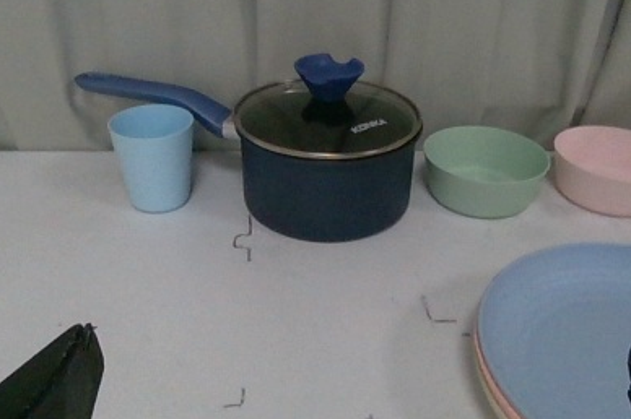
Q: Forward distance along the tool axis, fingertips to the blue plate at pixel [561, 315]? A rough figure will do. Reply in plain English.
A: Projected onto the approach axis, the distance from the fingertips to the blue plate comes to 29 centimeters.
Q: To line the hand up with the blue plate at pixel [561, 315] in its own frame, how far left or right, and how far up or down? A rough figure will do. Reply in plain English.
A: Aligning the claw with the blue plate at pixel [561, 315] in the tool frame takes 19 centimeters right and 24 centimeters down.
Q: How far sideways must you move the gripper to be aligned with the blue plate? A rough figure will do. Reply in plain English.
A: With respect to the gripper tips, the lateral displacement of the blue plate is 19 centimeters right.
